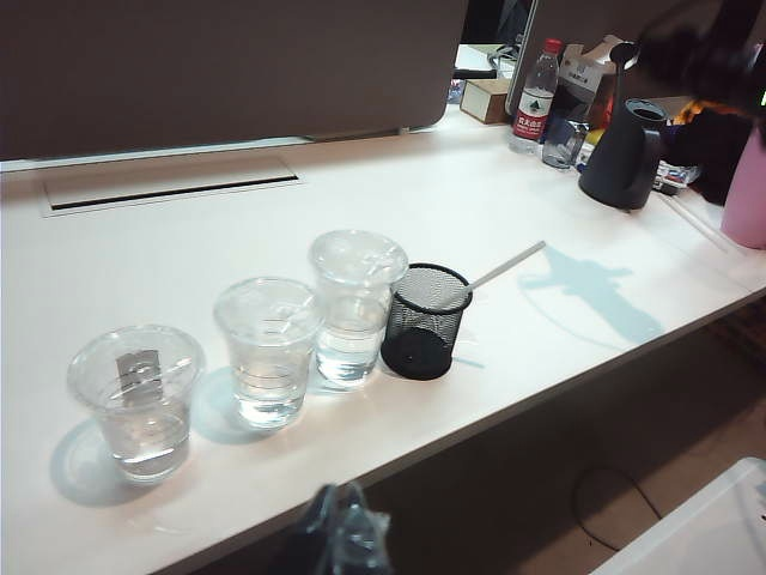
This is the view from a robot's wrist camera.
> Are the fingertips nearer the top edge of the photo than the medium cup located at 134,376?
No.
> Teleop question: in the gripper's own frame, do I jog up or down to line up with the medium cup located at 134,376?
Go down.
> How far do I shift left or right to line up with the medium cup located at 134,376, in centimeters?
19.4 centimeters left, roughly.
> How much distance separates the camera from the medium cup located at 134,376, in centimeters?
42.3 centimeters, roughly.
